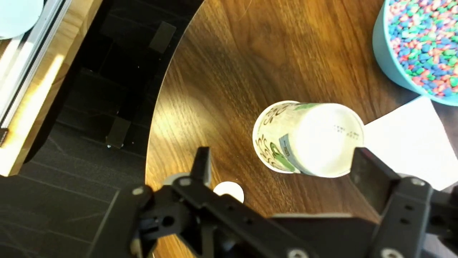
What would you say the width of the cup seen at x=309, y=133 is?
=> Approximately 59 mm
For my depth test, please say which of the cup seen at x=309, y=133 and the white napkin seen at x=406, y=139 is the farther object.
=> The white napkin
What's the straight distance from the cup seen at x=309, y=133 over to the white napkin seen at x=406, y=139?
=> Approximately 209 mm
